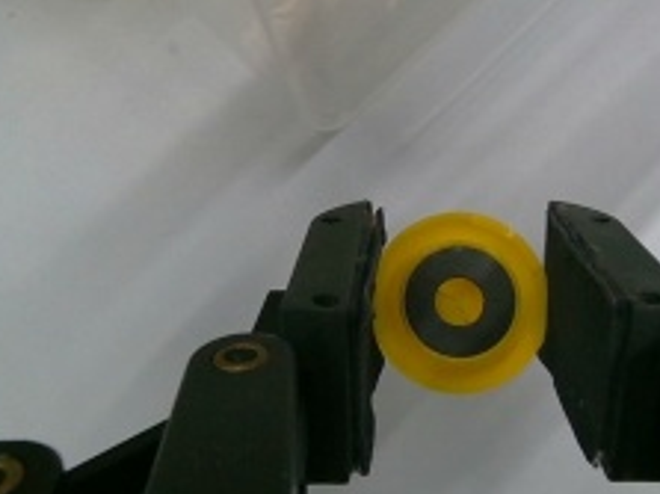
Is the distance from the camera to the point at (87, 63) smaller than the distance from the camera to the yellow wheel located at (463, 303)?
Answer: no
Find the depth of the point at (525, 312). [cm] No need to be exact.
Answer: About 9 cm from the camera.
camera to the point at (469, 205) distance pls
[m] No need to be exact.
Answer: Estimated at 0.15 m.
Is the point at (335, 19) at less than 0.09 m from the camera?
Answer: no
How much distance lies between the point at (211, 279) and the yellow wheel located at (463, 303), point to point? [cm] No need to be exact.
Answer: Best guess: 7 cm.
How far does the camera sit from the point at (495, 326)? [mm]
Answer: Maybe 91 mm.
